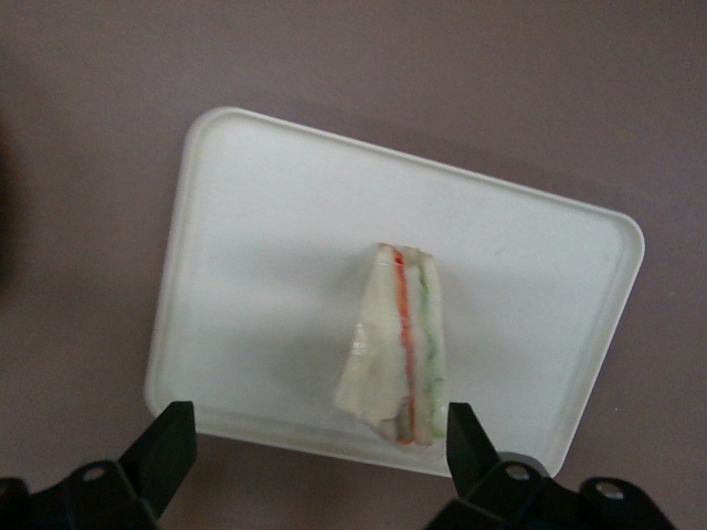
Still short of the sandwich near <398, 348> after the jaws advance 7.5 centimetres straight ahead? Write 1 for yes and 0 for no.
1
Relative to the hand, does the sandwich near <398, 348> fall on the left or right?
My answer: right.
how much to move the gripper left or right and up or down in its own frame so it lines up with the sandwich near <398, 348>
Move the gripper 4.7 centimetres right and 4.1 centimetres down.
